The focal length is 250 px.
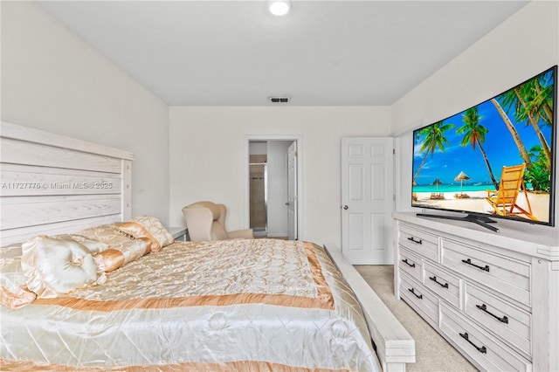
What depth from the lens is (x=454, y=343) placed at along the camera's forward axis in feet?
6.07

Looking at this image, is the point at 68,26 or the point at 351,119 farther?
the point at 351,119

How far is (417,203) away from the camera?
104 inches

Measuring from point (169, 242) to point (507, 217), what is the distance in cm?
263

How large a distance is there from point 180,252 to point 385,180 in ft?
10.1

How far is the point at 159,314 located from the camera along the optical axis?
118 cm

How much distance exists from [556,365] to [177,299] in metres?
1.81

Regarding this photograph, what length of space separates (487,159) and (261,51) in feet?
6.69

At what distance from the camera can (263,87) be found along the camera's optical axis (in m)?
3.21

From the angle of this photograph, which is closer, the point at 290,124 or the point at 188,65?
the point at 188,65

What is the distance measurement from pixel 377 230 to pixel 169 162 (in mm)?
3371

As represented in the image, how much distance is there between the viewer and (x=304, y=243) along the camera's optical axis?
2.51 meters

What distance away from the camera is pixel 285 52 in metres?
2.40

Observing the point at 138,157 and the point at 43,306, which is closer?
the point at 43,306

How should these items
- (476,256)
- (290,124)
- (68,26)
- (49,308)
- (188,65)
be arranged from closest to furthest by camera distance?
(49,308) < (476,256) < (68,26) < (188,65) < (290,124)

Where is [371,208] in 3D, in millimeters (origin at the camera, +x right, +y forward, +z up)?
(1413, 3879, -342)

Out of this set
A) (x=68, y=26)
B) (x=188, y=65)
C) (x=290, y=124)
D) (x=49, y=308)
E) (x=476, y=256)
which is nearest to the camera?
(x=49, y=308)

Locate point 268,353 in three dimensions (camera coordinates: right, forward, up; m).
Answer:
(-0.05, 1.15, -0.76)

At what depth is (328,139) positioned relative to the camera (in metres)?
3.96

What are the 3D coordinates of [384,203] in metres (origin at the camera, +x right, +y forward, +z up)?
(1.61, 3.87, -0.27)

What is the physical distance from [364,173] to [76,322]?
3612mm

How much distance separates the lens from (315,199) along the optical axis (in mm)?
3967

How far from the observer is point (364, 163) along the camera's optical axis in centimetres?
387
